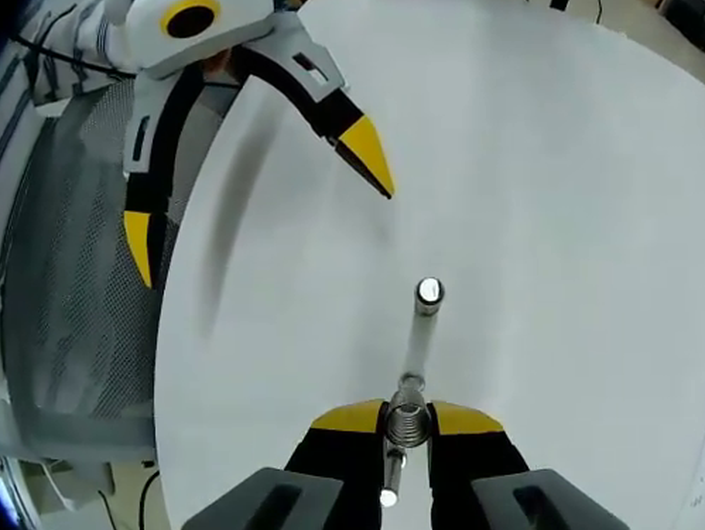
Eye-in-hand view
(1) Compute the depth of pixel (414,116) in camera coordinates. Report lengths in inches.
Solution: 9.4
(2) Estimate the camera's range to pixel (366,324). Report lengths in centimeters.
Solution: 20.3
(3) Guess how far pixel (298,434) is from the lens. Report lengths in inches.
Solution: 7.6
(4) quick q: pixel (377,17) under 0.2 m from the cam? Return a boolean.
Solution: false
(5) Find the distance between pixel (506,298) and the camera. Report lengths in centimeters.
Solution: 18.6
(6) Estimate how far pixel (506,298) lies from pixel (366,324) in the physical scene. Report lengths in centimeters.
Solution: 9.9
